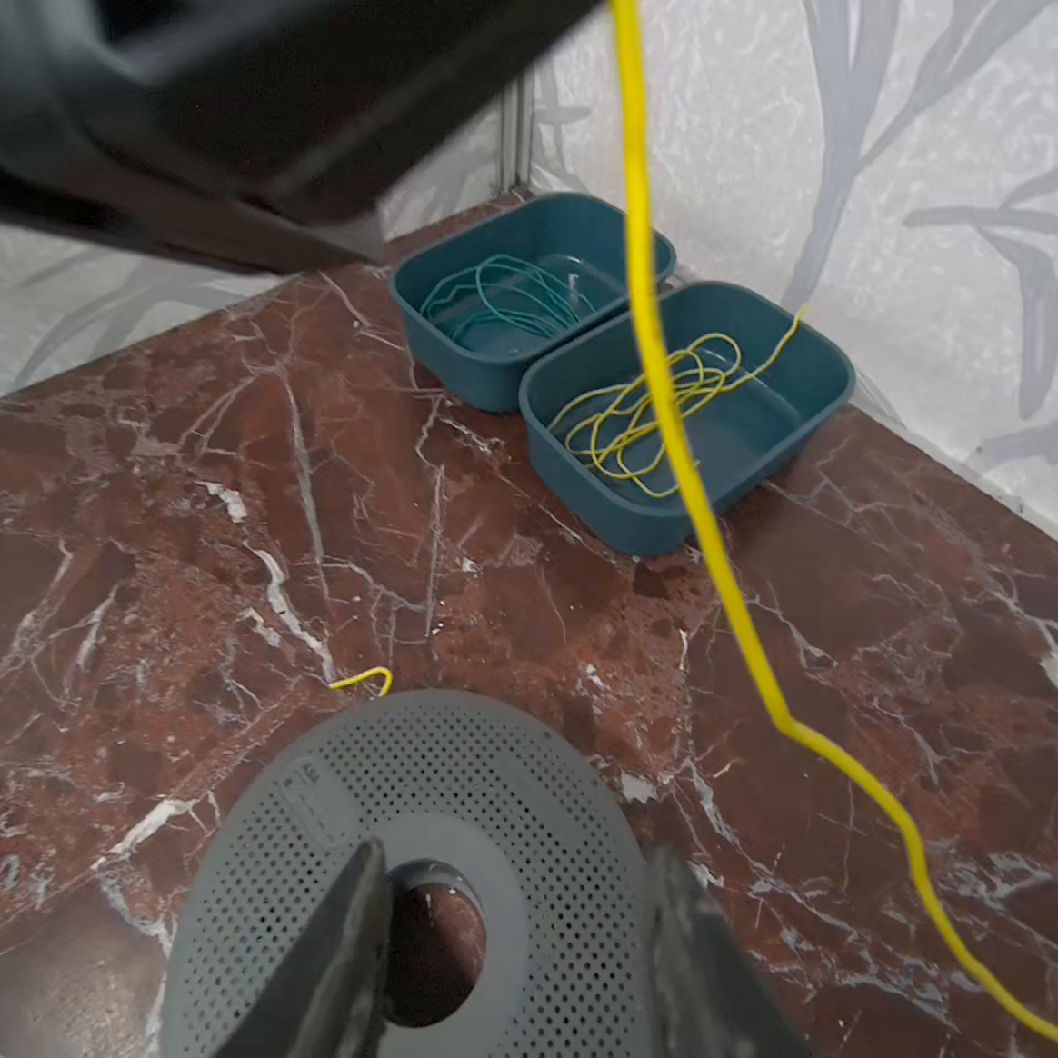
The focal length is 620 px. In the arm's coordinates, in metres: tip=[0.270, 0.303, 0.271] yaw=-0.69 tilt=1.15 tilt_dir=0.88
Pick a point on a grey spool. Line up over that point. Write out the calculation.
Grey spool: pixel (442, 779)
Spot straight below the gripper: (492, 981)
Gap right in the image ≈ -0.024 m
Gap up in the image ≈ 0.073 m
Image right, in the arm's axes = (cos(yaw), sin(yaw)) = (cos(-0.69), sin(-0.69)) = (0.771, -0.637)
Image up, in the arm's axes = (-sin(yaw), cos(yaw)) = (0.637, 0.771)
Move = gap right · image right + gap up · image up = -0.024 · (0.771, -0.637) + 0.073 · (0.637, 0.771) = (0.028, 0.072) m
Target = tip + move = (0.270, 0.303) + (0.028, 0.072) = (0.298, 0.375) m
Distance to move = √(0.028² + 0.072²) = 0.077 m
Lined up before the move (within 0.02 m)? 0.077 ≥ 0.02, so no
